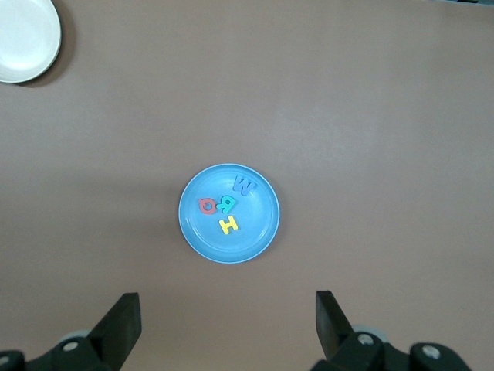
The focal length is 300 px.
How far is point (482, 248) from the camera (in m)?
0.600
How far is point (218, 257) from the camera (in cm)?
59.4
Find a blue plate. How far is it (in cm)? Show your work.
Location: (228, 208)
Edge pixels: (178, 213), (279, 213)
Size in pixels = 279 − 178 = 101 px
True size ≈ 19.8 cm
Distance from the camera = focal length × true size ÷ size in pixels = 300 × 19.8 ÷ 101 = 58.8 cm
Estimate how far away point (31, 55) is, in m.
0.592
